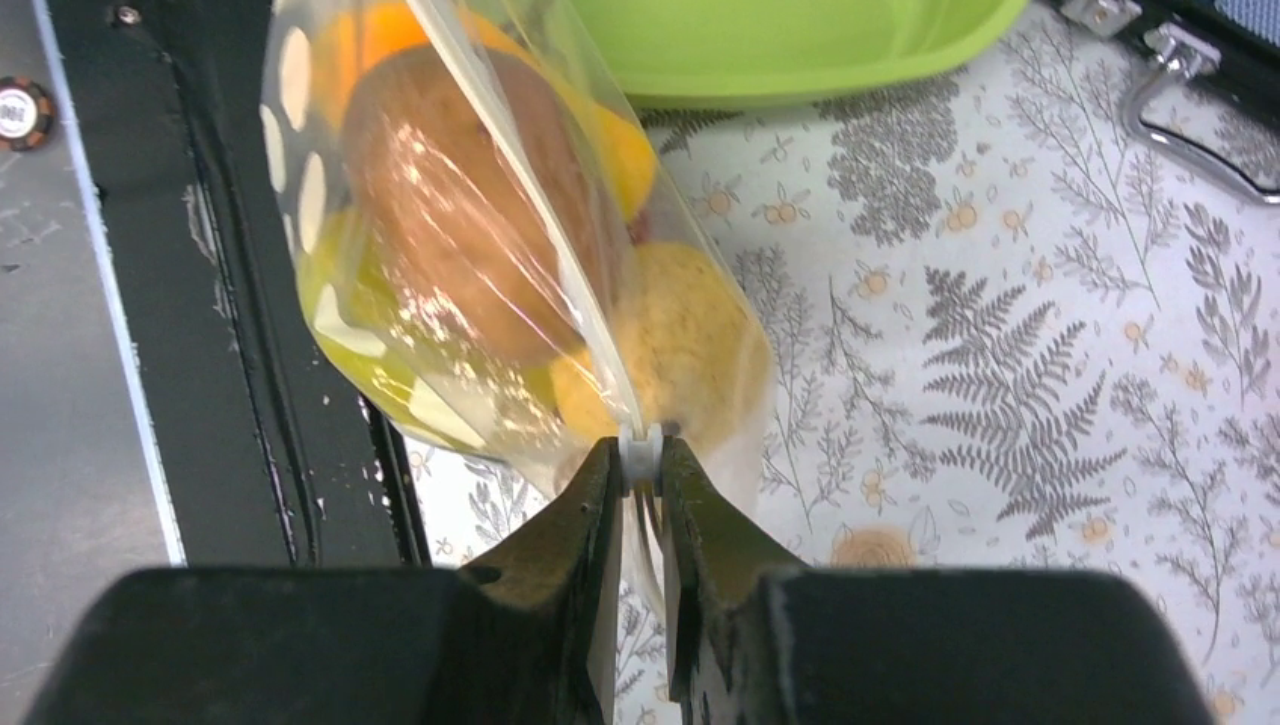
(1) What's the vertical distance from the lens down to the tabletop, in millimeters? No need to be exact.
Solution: 353 millimeters.
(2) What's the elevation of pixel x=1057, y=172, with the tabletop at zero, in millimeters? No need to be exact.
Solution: 0 millimeters.
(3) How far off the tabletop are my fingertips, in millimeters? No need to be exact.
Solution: 204 millimeters.
